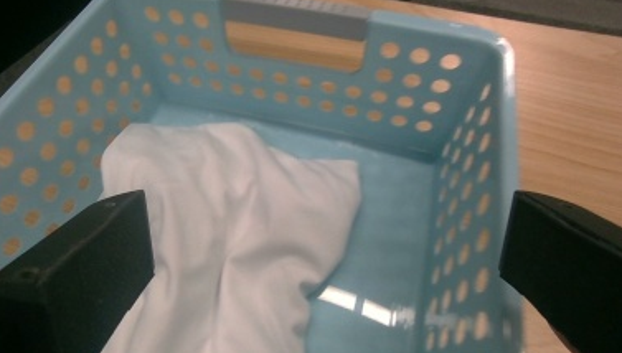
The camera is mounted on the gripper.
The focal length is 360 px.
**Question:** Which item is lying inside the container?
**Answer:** A white cloth

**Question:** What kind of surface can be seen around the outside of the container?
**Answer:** It is a light brown surface with a wood-grain look.

**Question:** Check: the surface at column 477, row 292 nearer than 20 cm to camera? Write 1 for yes and 0 for no.
**Answer:** 1

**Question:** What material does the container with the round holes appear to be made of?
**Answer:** Plastic

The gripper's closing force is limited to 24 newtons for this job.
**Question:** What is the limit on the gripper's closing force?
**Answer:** The closing force is limited to 24 newtons.

**Question:** Could you check if the white cloth located at column 218, row 253 is closer to the camera than 9 cm? Write 1 for yes and 0 for no.
**Answer:** 0

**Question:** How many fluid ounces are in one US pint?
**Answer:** 16 fluid ounces

